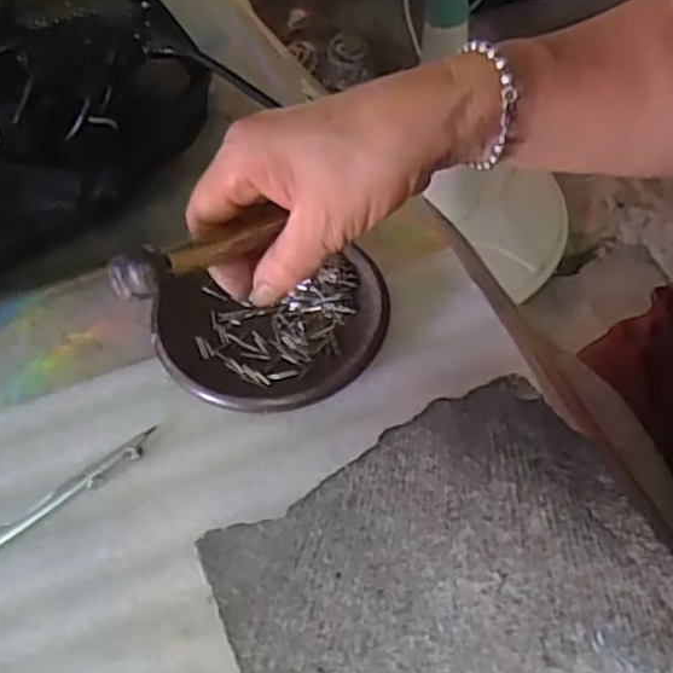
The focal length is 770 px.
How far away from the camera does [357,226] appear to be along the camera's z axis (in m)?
0.32

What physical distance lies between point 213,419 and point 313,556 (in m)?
0.11

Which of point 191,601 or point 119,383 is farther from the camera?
point 119,383

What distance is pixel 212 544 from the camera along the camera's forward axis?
0.885 feet

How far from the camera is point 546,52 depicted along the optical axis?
1.085 feet

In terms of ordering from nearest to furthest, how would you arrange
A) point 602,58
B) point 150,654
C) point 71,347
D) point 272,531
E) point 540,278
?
1. point 272,531
2. point 150,654
3. point 602,58
4. point 71,347
5. point 540,278

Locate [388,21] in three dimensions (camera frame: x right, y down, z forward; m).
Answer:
(0.090, -0.548, 1.366)

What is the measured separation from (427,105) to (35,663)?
0.27m

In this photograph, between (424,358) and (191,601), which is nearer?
(191,601)

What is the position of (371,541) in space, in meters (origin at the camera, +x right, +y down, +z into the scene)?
(0.012, 0.073, 0.269)

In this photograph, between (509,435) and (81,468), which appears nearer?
(509,435)

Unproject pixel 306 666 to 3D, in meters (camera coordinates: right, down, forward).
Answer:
(-0.010, 0.107, 0.245)

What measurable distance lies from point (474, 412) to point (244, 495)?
108 mm

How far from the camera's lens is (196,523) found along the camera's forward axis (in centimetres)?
32.9

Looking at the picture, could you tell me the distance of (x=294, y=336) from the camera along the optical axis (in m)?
0.38

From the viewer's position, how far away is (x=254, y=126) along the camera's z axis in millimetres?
315

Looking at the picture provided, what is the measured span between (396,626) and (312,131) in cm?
19.0

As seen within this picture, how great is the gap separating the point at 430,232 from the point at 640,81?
126 millimetres

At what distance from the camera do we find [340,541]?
0.27 m

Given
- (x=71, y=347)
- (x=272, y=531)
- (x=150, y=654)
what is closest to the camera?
(x=272, y=531)

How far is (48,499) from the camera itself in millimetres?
338

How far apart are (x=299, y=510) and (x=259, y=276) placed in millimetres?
116

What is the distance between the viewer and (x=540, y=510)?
0.28 metres
